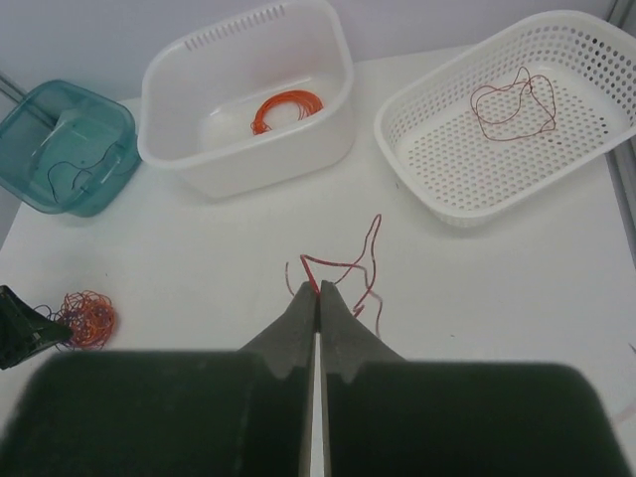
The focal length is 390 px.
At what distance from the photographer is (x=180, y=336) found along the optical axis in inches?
23.95

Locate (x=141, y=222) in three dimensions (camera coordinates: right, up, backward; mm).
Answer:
(-348, 29, -729)

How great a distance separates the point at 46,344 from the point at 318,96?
1.983ft

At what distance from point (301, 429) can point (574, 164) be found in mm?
526

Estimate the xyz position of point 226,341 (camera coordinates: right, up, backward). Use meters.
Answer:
(-0.149, -0.157, -0.581)

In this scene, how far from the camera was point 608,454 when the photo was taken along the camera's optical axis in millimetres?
28

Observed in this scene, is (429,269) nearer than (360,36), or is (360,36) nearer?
(429,269)

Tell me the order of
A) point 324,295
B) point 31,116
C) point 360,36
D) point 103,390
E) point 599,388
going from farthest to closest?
point 31,116 → point 360,36 → point 599,388 → point 324,295 → point 103,390

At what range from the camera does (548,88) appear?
61.9 centimetres

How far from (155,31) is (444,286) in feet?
2.271

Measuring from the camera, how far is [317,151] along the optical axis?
598mm

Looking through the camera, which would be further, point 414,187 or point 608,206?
point 608,206

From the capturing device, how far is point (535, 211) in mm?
566

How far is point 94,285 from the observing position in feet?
2.270

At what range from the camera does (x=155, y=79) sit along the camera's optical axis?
664 millimetres

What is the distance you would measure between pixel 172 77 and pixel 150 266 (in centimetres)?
34.2

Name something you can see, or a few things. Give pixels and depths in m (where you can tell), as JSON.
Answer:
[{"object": "loose red wire", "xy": [512, 105]}, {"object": "ball", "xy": [87, 320], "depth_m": 0.614}]

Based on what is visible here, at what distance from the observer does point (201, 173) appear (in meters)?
0.588
